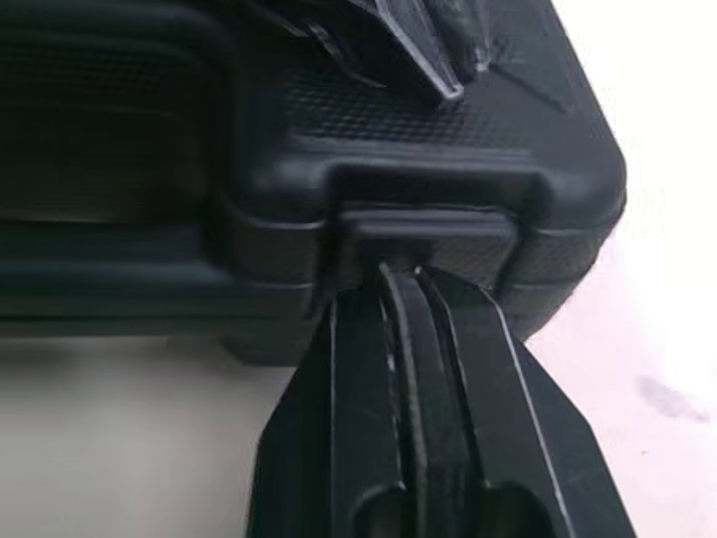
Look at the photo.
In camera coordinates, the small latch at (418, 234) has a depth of 8.6 cm.
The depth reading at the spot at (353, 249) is 8.6 cm.
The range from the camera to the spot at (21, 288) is 8.6 cm.
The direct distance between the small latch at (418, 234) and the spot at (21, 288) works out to 5.5 cm.
